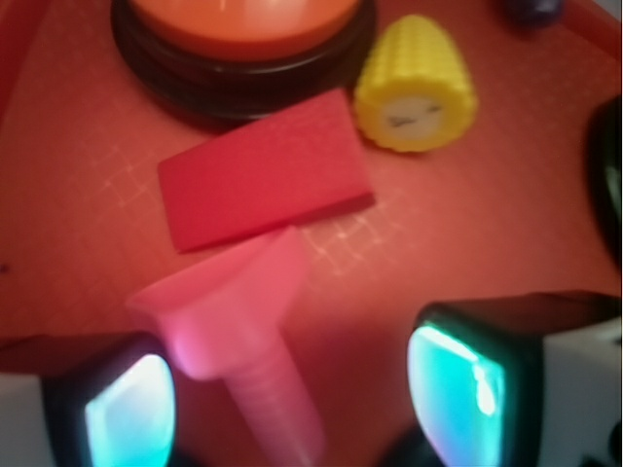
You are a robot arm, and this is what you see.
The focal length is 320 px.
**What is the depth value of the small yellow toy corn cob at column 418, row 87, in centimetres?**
Somewhere near 8.1 centimetres.

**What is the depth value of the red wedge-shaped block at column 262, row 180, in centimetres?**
Somewhere near 8.8 centimetres.

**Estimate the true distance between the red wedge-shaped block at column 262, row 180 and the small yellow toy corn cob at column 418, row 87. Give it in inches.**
Approximately 1.9 inches.

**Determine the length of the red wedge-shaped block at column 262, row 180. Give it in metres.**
It's about 0.058 metres long.

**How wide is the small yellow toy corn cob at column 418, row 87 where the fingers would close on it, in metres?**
The small yellow toy corn cob at column 418, row 87: about 0.033 metres.

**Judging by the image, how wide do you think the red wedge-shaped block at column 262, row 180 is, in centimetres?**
Looks like 3.0 centimetres.

